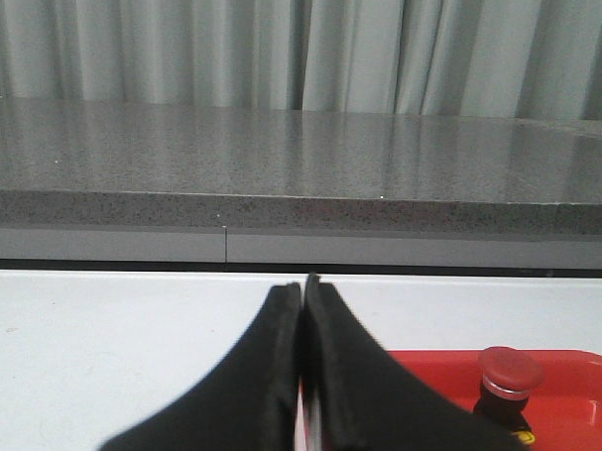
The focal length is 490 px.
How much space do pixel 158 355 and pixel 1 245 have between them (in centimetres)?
26.9

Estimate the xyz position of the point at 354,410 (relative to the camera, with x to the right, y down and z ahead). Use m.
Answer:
(0.007, 0.024, 0.065)

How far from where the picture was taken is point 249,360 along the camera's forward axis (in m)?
0.081

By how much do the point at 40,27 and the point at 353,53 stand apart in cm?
67.4

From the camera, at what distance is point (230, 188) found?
56.7 cm

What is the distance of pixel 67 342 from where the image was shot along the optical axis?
0.456m

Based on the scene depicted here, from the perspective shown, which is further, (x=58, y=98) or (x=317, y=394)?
(x=58, y=98)

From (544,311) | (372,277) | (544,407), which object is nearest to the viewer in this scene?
(544,407)

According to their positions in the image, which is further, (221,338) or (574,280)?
(574,280)

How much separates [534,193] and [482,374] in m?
0.355

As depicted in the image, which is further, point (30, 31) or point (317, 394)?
point (30, 31)

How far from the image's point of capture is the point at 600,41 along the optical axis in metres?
1.091

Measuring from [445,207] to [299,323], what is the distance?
49.0 centimetres

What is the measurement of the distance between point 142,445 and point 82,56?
1.156 meters

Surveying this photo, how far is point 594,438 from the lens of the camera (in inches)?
14.43

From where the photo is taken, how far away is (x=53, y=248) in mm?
572

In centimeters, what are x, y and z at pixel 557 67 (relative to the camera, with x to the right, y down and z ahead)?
(59.3, -36.5, 111.7)

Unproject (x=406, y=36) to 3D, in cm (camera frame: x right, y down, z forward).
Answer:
(23.1, -41.7, 105.7)

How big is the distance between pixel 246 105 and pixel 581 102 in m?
0.773

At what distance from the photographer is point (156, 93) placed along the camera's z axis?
106.8 centimetres

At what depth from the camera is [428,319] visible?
50.8cm

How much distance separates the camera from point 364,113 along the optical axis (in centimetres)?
110.0

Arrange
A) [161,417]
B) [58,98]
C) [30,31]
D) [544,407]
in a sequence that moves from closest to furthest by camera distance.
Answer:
1. [161,417]
2. [544,407]
3. [30,31]
4. [58,98]
